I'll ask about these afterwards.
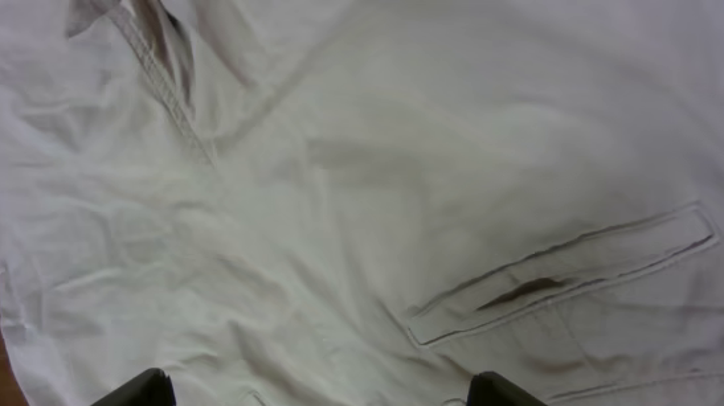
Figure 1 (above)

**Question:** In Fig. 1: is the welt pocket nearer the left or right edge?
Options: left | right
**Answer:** right

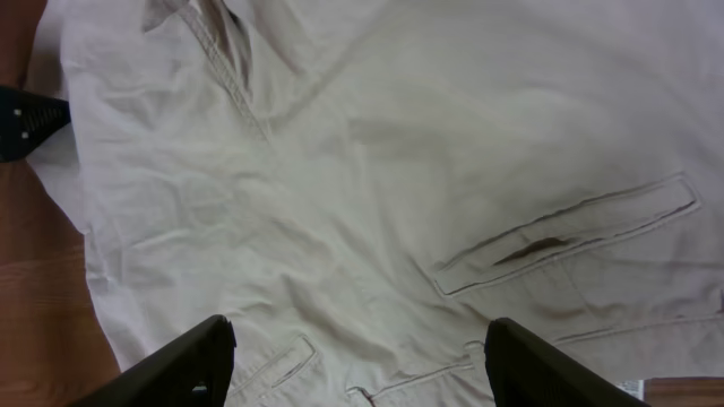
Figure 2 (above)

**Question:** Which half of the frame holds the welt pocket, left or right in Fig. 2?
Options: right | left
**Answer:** right

